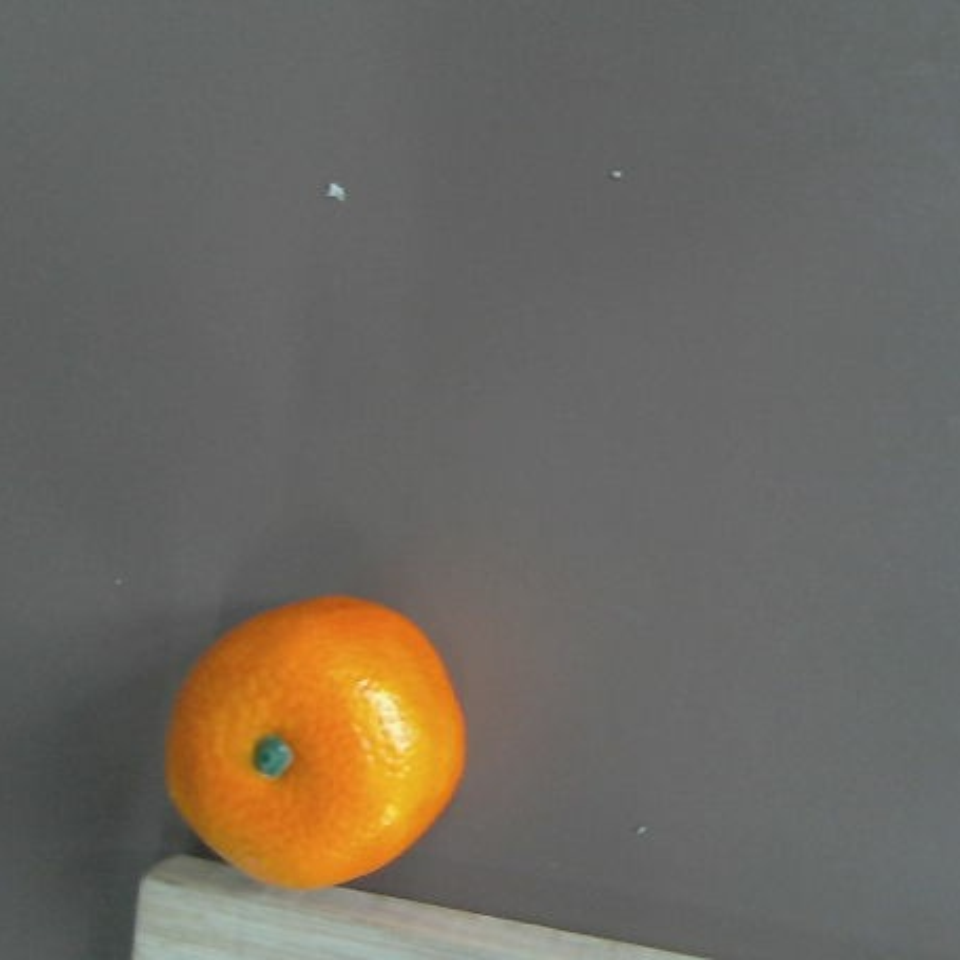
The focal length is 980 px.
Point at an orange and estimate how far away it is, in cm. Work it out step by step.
Position in the image: (317, 726)
Opposite edges: (217, 640), (416, 839)
Size in the image = sqrt((416 - 217)^2 + (839 - 640)^2) = 281 px
Physical size: about 6.9 cm
Depth = focal length * physical size / size in the image = 980 * 6.9 / 281 = 24.1 cm
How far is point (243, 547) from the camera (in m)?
0.294
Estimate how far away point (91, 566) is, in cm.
30.2
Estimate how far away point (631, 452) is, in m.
0.275
